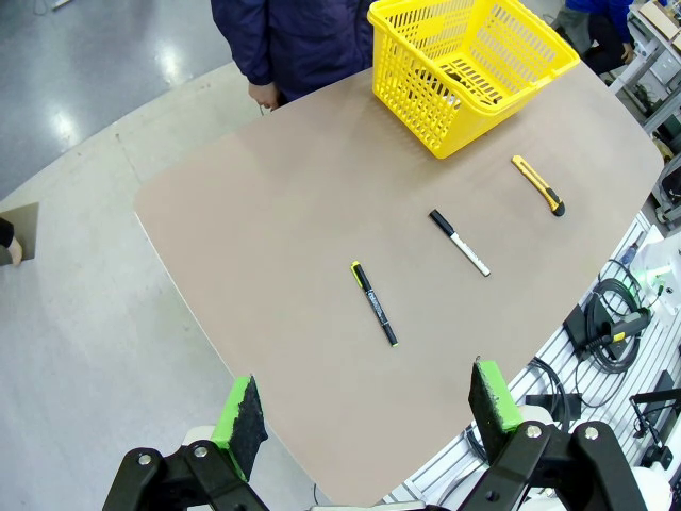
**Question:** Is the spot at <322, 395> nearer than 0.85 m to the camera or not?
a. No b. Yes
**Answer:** b.

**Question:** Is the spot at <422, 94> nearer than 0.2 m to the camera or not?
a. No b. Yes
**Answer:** a.

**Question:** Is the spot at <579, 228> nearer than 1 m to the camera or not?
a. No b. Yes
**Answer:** b.

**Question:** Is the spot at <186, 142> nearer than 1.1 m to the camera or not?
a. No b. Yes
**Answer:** a.

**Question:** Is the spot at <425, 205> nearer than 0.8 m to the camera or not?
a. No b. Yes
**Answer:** b.

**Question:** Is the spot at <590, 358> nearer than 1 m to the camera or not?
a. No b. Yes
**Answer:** b.

